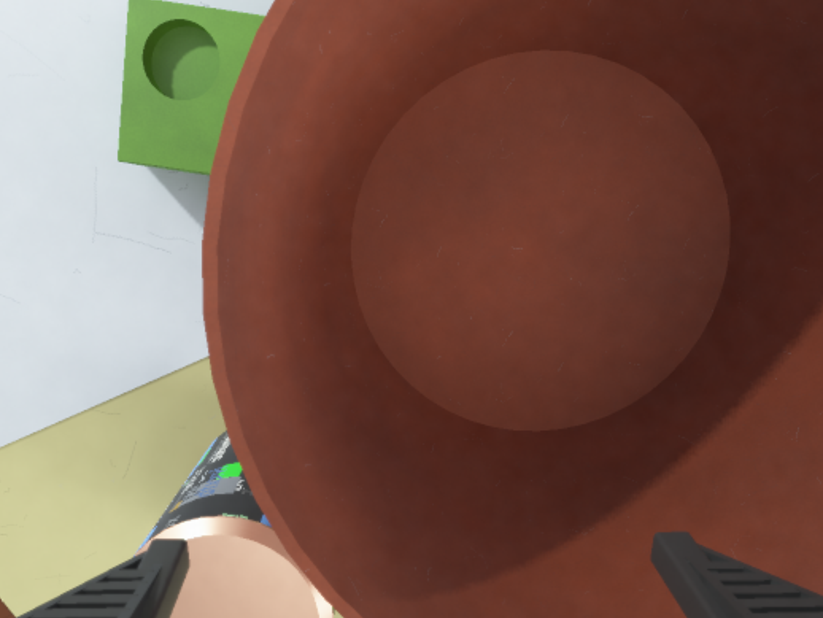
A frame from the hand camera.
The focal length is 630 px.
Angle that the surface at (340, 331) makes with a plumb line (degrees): 13
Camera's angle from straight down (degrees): 10
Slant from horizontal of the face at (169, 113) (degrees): 0
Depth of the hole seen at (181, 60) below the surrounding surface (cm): 1.0
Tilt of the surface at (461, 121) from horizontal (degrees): 0
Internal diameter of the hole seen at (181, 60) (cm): 3.1
